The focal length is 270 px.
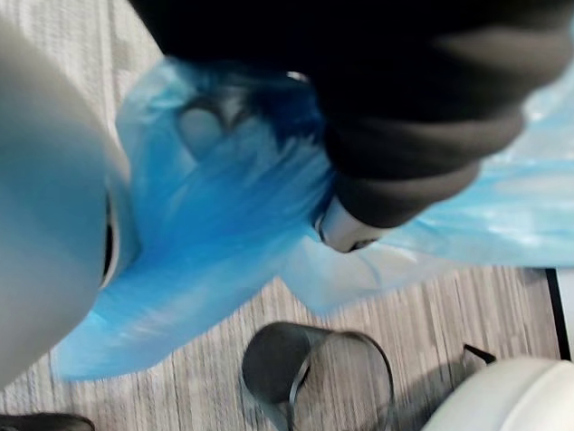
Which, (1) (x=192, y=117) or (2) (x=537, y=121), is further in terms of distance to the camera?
(2) (x=537, y=121)

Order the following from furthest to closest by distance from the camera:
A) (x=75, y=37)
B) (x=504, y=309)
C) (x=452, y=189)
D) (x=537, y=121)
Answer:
(x=504, y=309) > (x=75, y=37) > (x=537, y=121) > (x=452, y=189)

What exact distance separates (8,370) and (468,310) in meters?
1.419

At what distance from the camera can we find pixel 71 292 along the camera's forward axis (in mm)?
88

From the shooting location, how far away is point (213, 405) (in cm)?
58.7

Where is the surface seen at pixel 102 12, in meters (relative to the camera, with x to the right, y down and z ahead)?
(-0.383, -0.423, 0.591)

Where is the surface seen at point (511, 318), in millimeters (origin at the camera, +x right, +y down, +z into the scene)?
(1148, 524, 1361)

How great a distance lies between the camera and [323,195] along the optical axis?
10.2cm

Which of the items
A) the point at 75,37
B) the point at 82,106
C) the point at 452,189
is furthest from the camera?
the point at 75,37

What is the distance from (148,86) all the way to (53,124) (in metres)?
0.031

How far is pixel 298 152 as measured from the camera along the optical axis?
9.4 centimetres

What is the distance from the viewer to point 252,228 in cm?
11.6

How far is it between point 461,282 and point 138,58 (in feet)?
4.431

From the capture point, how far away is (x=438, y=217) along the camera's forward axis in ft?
0.475

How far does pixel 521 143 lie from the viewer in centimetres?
14.7

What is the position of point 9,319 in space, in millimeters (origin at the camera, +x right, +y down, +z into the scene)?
(-69, 26, 69)

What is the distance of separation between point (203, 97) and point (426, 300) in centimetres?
112.1

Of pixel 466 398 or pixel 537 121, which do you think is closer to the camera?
pixel 537 121

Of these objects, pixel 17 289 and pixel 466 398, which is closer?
pixel 17 289

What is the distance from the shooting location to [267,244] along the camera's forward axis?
0.123 meters

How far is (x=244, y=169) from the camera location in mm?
101

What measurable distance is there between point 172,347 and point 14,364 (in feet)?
0.383

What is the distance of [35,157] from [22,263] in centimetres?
2.6
